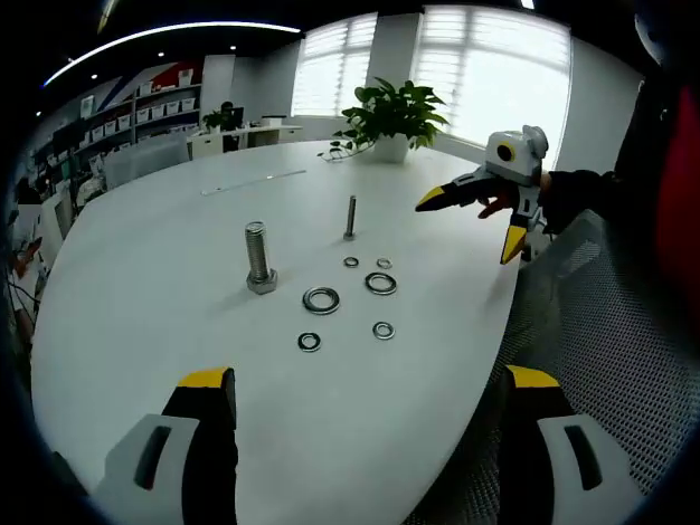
Prompt: Now determine: pixel (453,314) or pixel (493,356), which is farther from the camera?
Response: pixel (453,314)

Prompt: So how far away from us is pixel (453,435) in this picture? (Unit: metres) Number only.
Response: 0.126

Prompt: How far would I have to move to get from pixel (357,162) to pixel (495,110) in a straight line? (Unit: metres) Number only.
Response: 2.267

Prompt: What is the distance between the camera and pixel (300,271)? (Unit: metres) Number only.
Response: 0.269

Prompt: Tell me the distance from the camera to pixel (218,115). (Unit: metres) Number only.
Response: 2.624

Prompt: How far apart are pixel (453,435) and pixel (453,314) in real space, point to point? (Unit: metres) Number only.
Response: 0.136

Prompt: Could you check if pixel (357,162) is closer to the camera than 0.5 m?
Response: No.

